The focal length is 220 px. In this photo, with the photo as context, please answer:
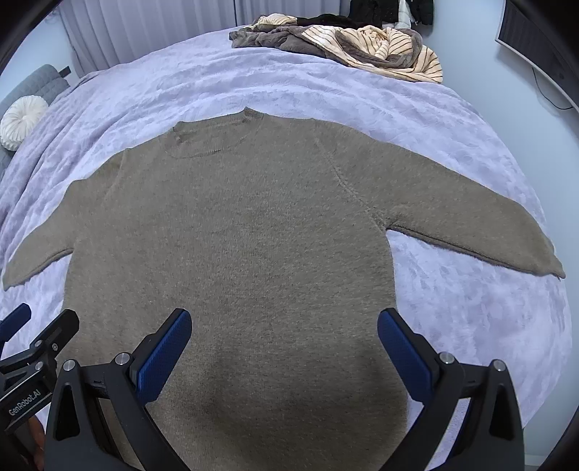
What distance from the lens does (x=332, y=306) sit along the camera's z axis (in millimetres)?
176

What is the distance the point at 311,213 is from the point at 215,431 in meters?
0.221

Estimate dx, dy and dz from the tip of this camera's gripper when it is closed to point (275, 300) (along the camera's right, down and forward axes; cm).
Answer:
(-0.8, 0.7, 5.2)

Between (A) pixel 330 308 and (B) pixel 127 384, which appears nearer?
(B) pixel 127 384

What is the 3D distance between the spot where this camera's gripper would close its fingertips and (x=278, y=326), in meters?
0.050

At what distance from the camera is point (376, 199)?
0.228 m

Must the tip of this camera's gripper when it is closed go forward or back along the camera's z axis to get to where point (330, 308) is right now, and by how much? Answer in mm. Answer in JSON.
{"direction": "forward", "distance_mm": 47}

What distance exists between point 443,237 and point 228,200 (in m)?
0.242

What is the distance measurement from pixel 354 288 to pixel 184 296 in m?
0.152

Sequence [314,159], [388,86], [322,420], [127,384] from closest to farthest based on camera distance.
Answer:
[127,384], [322,420], [314,159], [388,86]

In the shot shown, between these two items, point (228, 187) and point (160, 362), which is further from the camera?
point (228, 187)

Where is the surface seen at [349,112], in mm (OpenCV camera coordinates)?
(104, -215, 298)

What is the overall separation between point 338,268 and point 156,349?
0.515 feet

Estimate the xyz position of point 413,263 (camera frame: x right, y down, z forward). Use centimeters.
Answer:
(12.9, 1.6, 19.4)

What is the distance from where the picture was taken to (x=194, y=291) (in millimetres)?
187

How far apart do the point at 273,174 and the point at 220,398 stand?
236 mm

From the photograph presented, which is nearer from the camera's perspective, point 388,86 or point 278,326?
point 278,326

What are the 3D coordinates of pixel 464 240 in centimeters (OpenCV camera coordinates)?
(20.7, -0.8, 19.3)

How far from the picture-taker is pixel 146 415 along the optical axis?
42 mm

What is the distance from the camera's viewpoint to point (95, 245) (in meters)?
0.221

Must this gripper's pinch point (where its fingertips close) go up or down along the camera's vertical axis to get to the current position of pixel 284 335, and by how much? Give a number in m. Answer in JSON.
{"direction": "down", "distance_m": 0.033}

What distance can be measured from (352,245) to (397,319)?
4.43 inches

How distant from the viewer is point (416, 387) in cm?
6.3

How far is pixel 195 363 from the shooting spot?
0.508 ft

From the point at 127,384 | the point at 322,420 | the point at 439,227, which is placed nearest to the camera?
the point at 127,384

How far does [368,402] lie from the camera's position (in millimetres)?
135

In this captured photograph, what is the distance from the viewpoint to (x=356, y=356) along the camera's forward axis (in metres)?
0.155
